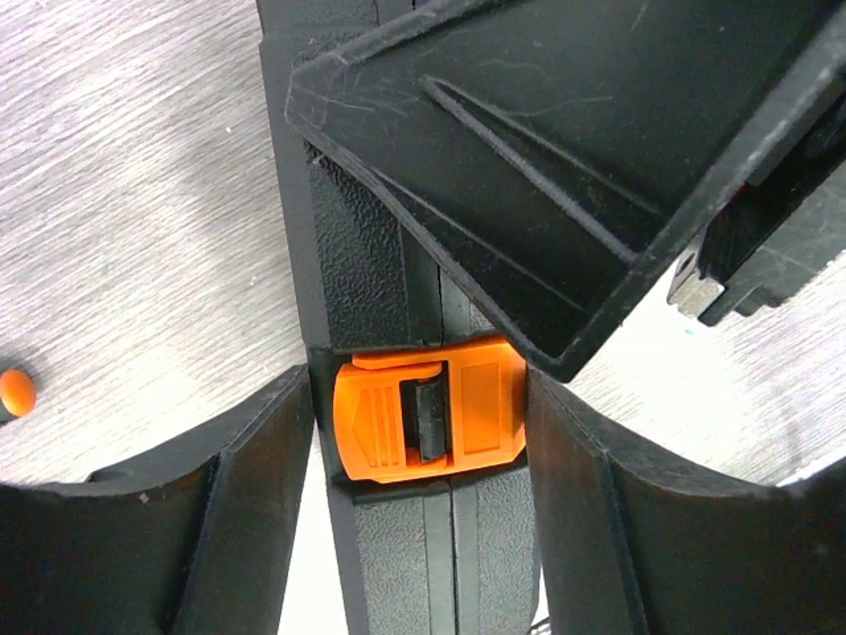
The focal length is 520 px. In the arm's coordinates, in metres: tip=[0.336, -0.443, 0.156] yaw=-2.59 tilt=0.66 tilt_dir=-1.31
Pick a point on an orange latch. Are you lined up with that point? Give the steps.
Orange latch: pixel (485, 369)
Where the gripper would land if lowered vertically: (415, 378)
Error right in the picture ≈ 0.015 m
Error up in the picture ≈ 0.009 m
Picture right, in the arm's axes = (cos(yaw), sin(yaw)) = (cos(-2.59), sin(-2.59)) = (-0.852, -0.524)
Picture up, in the arm's axes = (-sin(yaw), cos(yaw)) = (0.524, -0.852)
Move = error right × picture right + error up × picture up = 0.015 × (-0.852, -0.524) + 0.009 × (0.524, -0.852) = (-0.008, -0.016) m
Target = tip + move = (0.336, -0.443) + (-0.008, -0.016) = (0.328, -0.459) m
Length of the move = √((-0.008)² + (-0.016)²) = 0.018 m
Lined up (within 0.02 m)? 0.018 < 0.02, so yes
